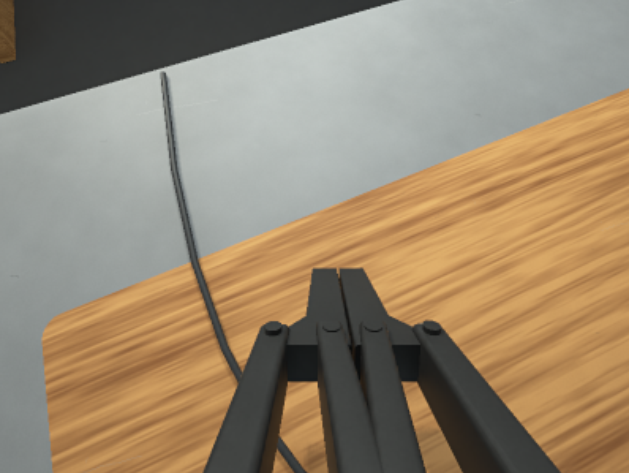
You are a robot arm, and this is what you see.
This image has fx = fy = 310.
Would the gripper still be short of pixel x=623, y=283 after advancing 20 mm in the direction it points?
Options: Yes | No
Yes
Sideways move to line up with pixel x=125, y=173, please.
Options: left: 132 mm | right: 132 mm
left: 132 mm
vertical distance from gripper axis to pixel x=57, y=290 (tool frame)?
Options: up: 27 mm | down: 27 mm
down: 27 mm
